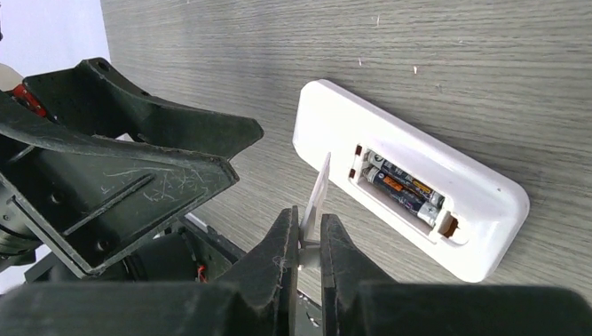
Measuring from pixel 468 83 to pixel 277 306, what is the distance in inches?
5.11

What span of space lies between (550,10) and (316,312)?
23.8 cm

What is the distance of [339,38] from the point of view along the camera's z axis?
0.211 metres

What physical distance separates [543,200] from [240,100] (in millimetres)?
224

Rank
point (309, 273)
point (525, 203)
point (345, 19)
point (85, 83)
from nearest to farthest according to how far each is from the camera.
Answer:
point (525, 203)
point (345, 19)
point (85, 83)
point (309, 273)

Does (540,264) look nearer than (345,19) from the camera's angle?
Yes

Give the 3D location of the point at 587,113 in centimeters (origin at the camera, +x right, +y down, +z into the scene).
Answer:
(10.1, -1.9, 12.7)

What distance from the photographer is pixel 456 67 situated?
0.161 m

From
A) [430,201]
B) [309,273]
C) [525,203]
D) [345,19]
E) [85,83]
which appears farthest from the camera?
[309,273]

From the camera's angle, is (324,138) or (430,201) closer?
(430,201)

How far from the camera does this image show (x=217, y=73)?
32.3 cm

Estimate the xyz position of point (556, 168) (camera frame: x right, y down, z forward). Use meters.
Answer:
(0.098, 0.000, 0.138)

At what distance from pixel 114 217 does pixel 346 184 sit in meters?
0.116

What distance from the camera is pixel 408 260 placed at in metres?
0.204

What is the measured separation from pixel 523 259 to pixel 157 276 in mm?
339

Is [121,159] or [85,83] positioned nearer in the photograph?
[121,159]

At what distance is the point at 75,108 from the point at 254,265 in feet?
0.635

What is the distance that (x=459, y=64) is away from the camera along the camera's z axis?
0.160 metres

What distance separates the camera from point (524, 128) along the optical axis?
144 mm

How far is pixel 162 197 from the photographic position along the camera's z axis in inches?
7.36

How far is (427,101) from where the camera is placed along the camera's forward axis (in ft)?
0.576

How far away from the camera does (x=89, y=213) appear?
187 millimetres

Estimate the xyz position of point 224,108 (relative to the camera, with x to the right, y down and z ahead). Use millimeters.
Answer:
(-60, -50, 330)
